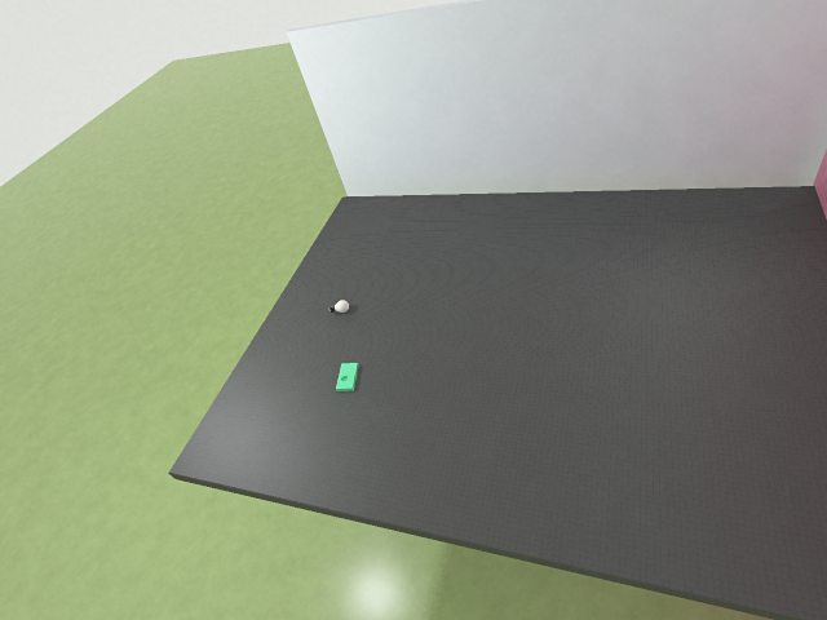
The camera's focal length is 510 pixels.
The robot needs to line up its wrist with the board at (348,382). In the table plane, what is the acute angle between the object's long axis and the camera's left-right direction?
85°
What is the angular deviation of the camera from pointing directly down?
46°
